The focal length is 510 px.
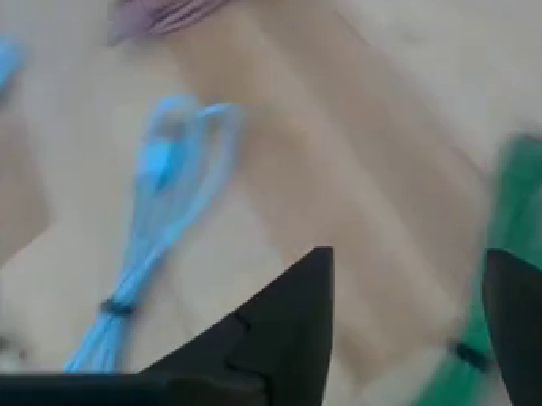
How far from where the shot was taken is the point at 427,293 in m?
0.168

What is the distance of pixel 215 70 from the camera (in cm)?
24.7

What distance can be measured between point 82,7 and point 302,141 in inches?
6.99

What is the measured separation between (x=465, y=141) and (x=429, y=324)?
0.216 ft

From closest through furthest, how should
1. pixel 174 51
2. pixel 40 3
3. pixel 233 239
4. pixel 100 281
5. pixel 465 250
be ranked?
pixel 465 250 → pixel 233 239 → pixel 100 281 → pixel 174 51 → pixel 40 3

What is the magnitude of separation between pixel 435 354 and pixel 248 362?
0.116 metres

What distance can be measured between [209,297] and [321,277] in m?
0.125

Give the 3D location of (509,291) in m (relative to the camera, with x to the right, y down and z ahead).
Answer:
(0.041, 0.016, 0.085)

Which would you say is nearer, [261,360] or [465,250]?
[261,360]

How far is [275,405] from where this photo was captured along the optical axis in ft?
0.209

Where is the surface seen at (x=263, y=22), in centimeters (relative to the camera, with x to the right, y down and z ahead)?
(-0.3, -8.4, 24.3)

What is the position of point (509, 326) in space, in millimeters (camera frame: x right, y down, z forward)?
(42, 22, 86)

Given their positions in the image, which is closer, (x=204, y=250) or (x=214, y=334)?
(x=214, y=334)

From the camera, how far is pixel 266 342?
2.71 inches

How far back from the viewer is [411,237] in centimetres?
17.7

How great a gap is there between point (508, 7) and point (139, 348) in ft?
0.645

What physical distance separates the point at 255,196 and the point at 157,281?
2.11 inches

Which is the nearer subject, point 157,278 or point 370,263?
point 370,263

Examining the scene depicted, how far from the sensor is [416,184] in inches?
7.16

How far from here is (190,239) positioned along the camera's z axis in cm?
22.3

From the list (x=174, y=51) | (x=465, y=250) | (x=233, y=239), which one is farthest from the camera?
(x=174, y=51)

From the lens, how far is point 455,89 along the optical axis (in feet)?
0.607

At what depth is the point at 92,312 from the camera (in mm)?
237
